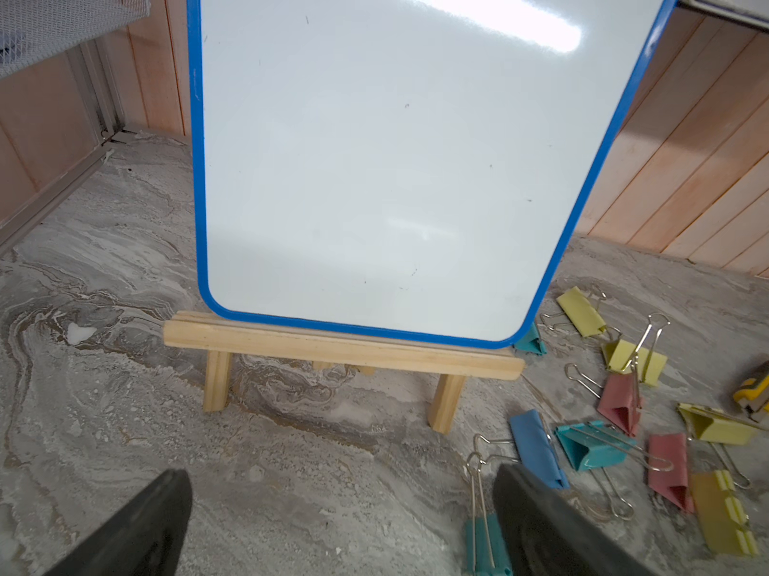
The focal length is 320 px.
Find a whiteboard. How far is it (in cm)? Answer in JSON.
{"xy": [406, 130], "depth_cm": 16.0}
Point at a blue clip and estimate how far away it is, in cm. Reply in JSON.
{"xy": [589, 442], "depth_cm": 26.4}
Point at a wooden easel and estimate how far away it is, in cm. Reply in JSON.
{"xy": [198, 330], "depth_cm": 18.4}
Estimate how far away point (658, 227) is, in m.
0.499
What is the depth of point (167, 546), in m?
0.087
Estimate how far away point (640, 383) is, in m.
0.331
